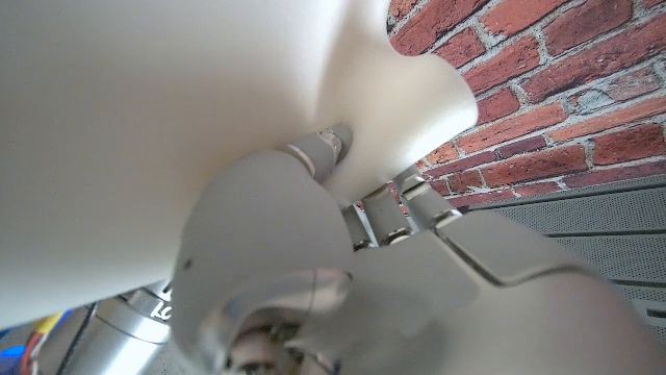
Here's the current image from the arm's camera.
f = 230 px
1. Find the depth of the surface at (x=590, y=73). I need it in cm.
37.3 cm.
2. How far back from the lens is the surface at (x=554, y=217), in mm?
1169 mm.
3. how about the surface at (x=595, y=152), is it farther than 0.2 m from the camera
Yes.
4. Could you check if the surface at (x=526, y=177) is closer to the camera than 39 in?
Yes.
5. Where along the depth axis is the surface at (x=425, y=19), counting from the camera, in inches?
15.6 in.
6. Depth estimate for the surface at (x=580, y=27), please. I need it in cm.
33.5 cm.
